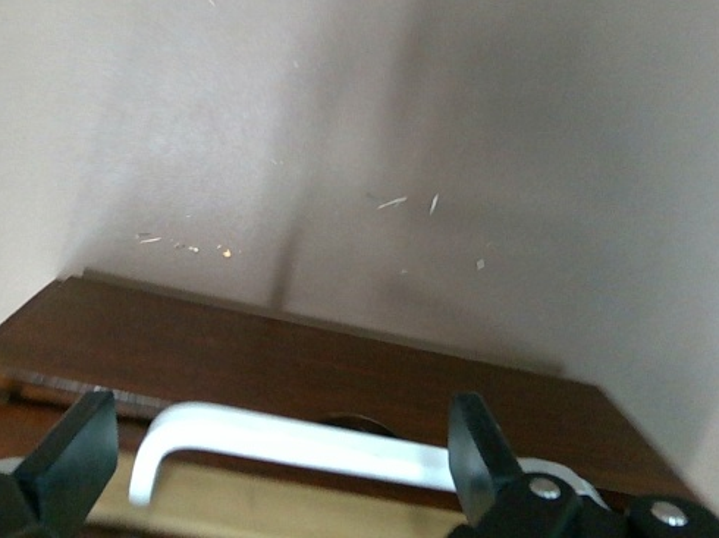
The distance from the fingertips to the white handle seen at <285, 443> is 2.6 centimeters.
